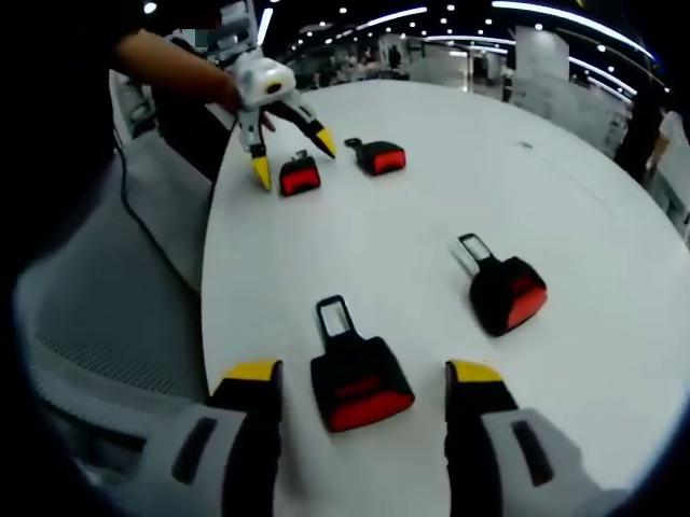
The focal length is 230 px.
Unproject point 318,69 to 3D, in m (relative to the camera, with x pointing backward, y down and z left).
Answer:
(-3.834, -4.569, 0.799)

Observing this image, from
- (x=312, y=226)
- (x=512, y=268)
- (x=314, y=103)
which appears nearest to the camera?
(x=512, y=268)

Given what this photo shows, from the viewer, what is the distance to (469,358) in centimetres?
12.7

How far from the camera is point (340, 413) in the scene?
3.71 inches

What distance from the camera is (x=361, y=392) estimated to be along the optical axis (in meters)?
0.099

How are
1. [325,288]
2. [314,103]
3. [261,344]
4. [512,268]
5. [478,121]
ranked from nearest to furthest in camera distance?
[512,268] < [261,344] < [325,288] < [478,121] < [314,103]

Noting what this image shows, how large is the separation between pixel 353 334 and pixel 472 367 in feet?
0.241

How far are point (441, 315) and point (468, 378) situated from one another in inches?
2.76

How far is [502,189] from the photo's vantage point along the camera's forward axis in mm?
243

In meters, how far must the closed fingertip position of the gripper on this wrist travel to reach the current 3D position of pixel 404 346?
0.035

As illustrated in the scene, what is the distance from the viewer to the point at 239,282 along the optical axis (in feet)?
0.642

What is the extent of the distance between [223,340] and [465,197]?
11.32 inches

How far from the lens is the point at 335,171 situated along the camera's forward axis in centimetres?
30.5

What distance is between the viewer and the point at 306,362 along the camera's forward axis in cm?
14.2

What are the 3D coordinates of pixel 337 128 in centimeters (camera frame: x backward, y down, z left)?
(-45.4, -30.9, 3.3)

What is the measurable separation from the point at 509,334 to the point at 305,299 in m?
0.159

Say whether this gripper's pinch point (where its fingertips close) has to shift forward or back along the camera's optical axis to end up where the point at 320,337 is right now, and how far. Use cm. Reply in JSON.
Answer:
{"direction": "forward", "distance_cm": 2.7}

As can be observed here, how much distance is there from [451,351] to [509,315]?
46 millimetres

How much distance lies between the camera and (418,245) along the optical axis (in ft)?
0.644

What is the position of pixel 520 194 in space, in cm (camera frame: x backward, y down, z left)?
(-23.3, -9.3, -22.5)

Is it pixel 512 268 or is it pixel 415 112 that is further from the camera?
pixel 415 112

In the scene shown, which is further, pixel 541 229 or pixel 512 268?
pixel 541 229

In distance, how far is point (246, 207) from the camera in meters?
0.282

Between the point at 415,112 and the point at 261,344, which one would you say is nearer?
the point at 261,344

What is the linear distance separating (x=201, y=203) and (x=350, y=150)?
0.904 ft

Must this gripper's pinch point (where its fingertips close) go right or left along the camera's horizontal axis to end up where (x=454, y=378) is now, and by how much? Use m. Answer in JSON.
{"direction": "right", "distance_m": 0.043}

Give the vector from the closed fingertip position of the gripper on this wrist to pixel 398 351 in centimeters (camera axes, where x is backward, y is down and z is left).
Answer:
(-1.4, -0.4, -2.6)
